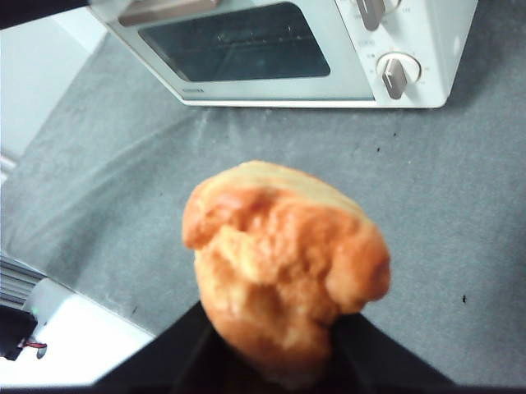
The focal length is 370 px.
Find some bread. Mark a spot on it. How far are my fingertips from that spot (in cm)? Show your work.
Where the fingertips would meet: at (272, 284), depth: about 12.3 cm
Bread: at (291, 256), depth: about 7.8 cm
Ahead = object depth - fingertip depth = 7.8 - 12.3 = -4.5 cm
Right of the fingertips: about 0.4 cm
Down from the fingertips: about -1.7 cm
Distance = sqrt(ahead^2 + right^2 + down^2) = sqrt((-4.5)^2 + 0.4^2 + (-1.7)^2) = 4.8 cm
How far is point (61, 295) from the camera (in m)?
0.521
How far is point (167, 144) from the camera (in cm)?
57.4
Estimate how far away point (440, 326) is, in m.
0.284
